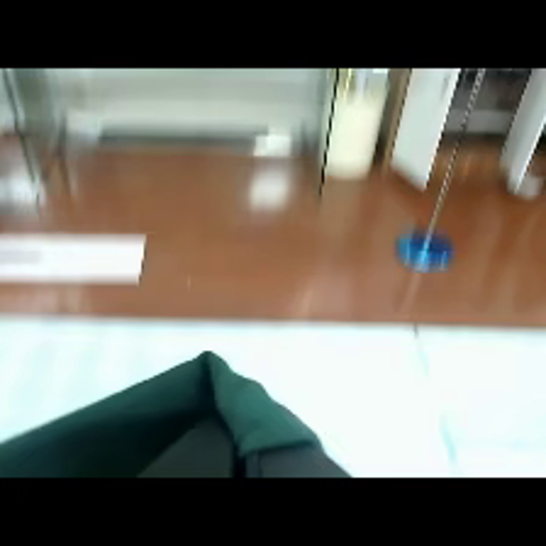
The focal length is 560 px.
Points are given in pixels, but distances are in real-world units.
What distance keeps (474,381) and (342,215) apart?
480 millimetres

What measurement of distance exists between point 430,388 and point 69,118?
1.090 metres

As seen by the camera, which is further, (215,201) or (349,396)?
(215,201)

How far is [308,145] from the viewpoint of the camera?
1434mm

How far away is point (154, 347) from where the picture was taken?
3.065 feet

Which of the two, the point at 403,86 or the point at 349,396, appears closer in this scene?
the point at 349,396

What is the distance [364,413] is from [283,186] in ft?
2.085

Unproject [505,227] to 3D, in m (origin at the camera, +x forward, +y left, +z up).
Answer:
(1.213, -0.582, 0.164)

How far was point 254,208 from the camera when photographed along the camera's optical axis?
123.2cm

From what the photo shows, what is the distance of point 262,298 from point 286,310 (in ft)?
0.172

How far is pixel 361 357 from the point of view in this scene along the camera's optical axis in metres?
0.932

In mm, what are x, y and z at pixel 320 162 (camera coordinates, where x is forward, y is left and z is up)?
(1351, -202, 342)

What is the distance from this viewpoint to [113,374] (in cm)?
89.0

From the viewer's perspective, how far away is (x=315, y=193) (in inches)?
50.60

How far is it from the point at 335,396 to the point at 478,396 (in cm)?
22.6

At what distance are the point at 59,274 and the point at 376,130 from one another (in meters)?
0.794

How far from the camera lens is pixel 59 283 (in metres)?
1.037

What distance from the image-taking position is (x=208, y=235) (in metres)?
1.158

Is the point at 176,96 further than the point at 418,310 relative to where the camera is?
Yes

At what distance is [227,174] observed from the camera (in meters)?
1.333

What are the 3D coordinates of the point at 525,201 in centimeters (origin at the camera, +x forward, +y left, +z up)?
(129.6, -66.6, 23.6)
